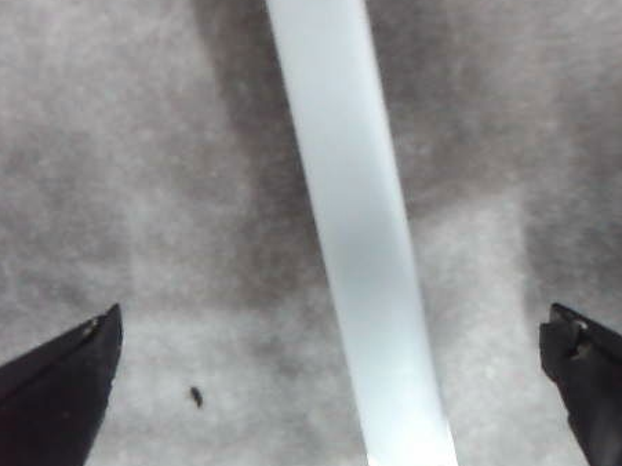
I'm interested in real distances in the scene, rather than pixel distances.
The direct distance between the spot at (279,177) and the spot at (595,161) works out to 0.072 m.
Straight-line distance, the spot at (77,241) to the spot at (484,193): 0.093 m.
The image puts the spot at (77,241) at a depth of 0.145 m.
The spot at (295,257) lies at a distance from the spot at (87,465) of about 0.067 m.
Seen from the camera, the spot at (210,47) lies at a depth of 0.141 m.
